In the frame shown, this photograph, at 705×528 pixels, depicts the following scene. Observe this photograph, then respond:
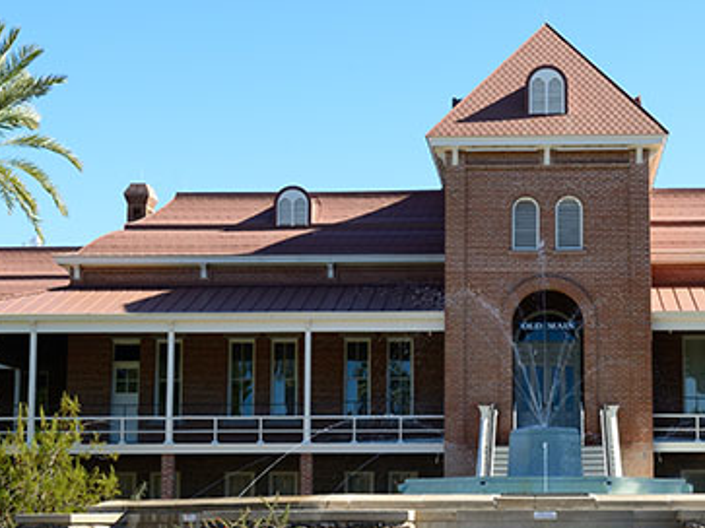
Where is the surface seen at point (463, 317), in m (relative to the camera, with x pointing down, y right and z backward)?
(1.19, 2.47, -30.47)

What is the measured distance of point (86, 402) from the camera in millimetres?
33861

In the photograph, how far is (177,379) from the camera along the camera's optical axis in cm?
3367

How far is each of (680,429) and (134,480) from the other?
13015 mm

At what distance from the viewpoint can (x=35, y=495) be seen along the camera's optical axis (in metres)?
23.9

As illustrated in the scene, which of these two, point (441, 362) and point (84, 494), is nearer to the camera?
point (84, 494)

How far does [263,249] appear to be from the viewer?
34.7 m

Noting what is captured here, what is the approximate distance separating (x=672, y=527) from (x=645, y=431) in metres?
16.3

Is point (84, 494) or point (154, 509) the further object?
point (84, 494)

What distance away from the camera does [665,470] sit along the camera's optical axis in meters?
30.9

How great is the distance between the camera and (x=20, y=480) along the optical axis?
24.7 meters

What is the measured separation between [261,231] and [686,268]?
427 inches

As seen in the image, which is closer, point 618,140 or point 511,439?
point 511,439

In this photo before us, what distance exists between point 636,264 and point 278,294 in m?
8.75

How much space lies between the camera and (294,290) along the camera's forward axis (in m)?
33.7

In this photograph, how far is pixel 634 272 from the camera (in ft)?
98.5

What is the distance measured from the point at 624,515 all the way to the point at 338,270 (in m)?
21.3

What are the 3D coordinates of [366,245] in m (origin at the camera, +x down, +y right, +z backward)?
(-0.46, 0.35, -34.42)

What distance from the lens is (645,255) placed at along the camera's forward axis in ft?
98.6

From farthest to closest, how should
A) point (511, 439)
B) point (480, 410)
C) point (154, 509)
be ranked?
point (480, 410)
point (511, 439)
point (154, 509)

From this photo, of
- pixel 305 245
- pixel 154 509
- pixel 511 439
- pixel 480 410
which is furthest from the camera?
pixel 305 245

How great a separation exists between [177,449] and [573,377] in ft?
29.5

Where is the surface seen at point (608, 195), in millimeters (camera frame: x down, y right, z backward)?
(-1556, 5746, -30424)
